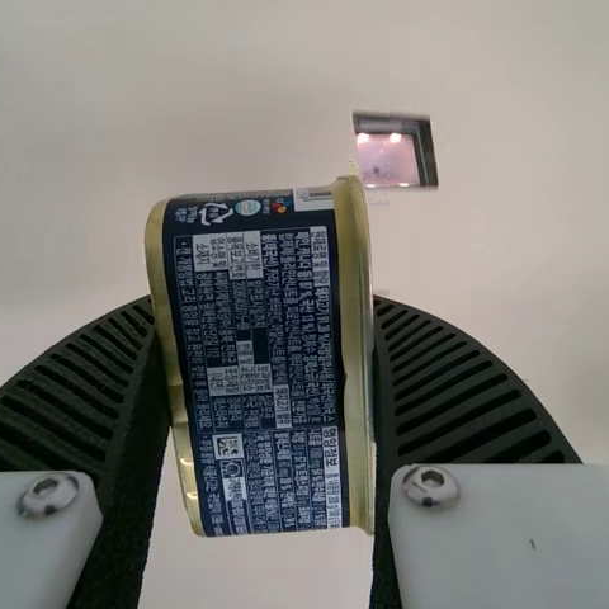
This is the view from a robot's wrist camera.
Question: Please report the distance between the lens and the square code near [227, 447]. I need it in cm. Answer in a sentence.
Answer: From where the picture was taken, the square code near [227, 447] is about 11.8 cm away.

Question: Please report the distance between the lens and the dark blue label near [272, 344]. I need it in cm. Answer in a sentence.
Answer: From where the picture was taken, the dark blue label near [272, 344] is about 11.2 cm away.

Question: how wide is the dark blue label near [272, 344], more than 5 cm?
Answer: Nope

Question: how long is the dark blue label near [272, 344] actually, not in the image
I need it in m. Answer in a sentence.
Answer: Along its longest axis, the dark blue label near [272, 344] measures 0.083 m.

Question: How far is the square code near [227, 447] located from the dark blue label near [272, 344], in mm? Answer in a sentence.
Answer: As the crow flies, the square code near [227, 447] to the dark blue label near [272, 344] is 28 mm.

